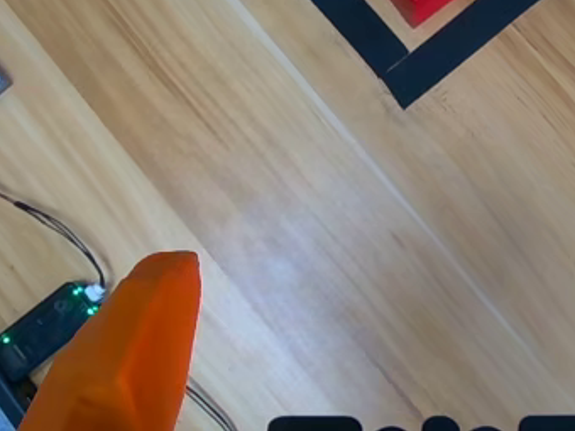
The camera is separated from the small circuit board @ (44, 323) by 33.3 cm.
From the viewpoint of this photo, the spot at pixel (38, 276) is 34.8 cm away.
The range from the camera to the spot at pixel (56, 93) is 35.1 cm.
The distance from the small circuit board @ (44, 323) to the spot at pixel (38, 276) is 2.8 cm.
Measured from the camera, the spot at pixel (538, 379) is 30.7 cm away.
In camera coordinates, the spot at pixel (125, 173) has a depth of 34.4 cm.
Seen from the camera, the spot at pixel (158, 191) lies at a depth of 34.0 cm.
